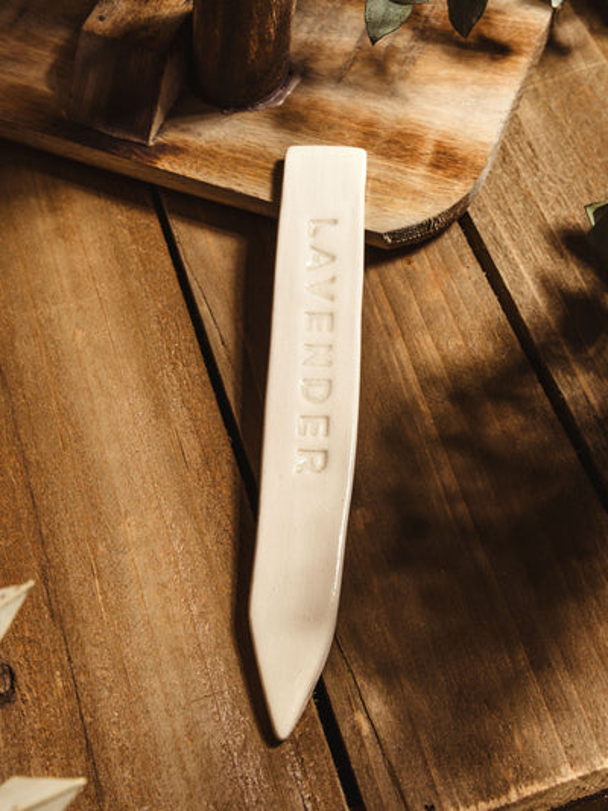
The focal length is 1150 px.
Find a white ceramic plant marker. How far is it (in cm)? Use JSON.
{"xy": [309, 425], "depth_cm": 28.2}
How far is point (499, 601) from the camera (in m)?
0.275
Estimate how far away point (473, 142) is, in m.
0.321
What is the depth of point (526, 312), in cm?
31.1
